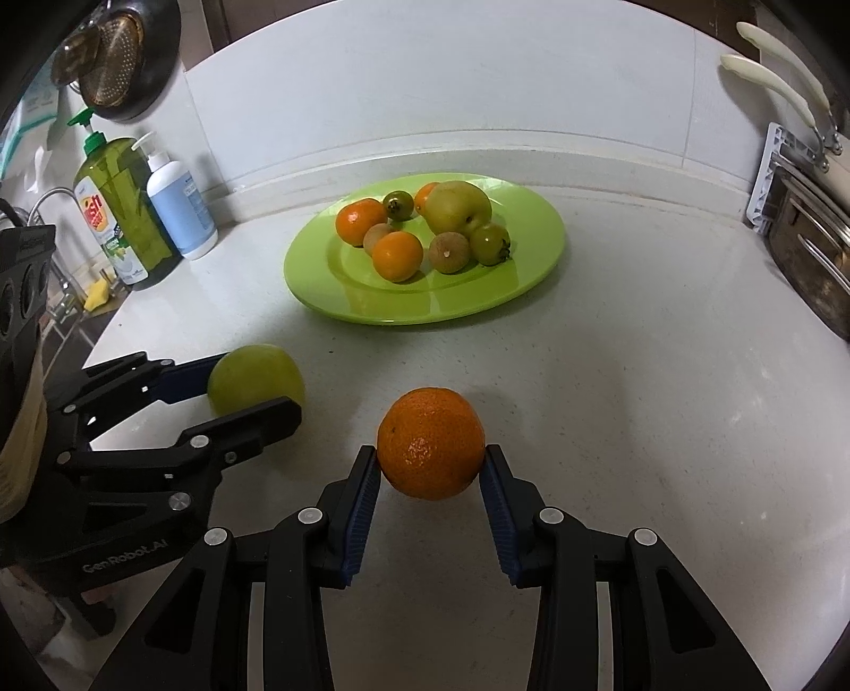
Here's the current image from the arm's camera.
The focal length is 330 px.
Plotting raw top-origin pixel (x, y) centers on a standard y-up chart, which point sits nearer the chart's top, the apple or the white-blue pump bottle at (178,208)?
the apple
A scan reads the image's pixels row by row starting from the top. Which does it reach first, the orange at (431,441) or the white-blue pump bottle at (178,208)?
the white-blue pump bottle
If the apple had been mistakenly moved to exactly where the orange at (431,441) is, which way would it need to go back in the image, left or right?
left
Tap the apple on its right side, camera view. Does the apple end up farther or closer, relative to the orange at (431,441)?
farther
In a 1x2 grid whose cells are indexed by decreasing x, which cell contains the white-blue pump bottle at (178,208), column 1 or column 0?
column 1
